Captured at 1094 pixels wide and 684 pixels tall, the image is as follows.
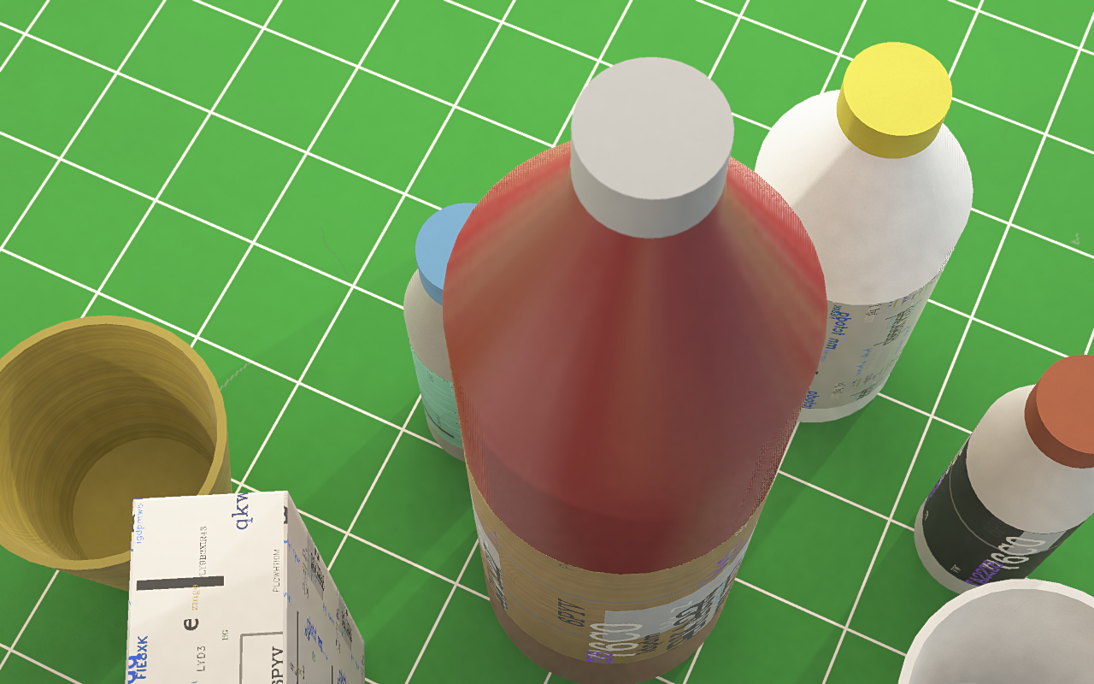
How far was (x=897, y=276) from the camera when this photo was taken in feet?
1.621

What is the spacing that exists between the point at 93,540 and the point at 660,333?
0.327 metres

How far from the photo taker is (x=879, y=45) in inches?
18.17

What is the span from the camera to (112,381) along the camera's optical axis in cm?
57.1

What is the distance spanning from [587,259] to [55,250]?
373 millimetres

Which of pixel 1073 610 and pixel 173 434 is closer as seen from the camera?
pixel 1073 610

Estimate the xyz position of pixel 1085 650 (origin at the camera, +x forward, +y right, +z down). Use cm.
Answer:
(51.5, 16.9, 9.6)

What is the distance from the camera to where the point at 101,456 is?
0.602 m

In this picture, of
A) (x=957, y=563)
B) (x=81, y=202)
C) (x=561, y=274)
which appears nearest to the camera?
(x=561, y=274)

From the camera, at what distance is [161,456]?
0.603m

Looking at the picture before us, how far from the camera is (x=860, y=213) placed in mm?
480

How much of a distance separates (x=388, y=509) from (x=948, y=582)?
202 millimetres

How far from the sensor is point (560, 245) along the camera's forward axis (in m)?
0.329

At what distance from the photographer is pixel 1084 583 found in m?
0.587

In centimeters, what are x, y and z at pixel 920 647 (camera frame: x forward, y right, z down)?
(49.2, 11.1, 9.1)

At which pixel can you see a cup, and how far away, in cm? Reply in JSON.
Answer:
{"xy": [102, 439], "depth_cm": 59.6}

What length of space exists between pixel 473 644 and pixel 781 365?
0.257 meters

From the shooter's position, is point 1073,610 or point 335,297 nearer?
point 1073,610
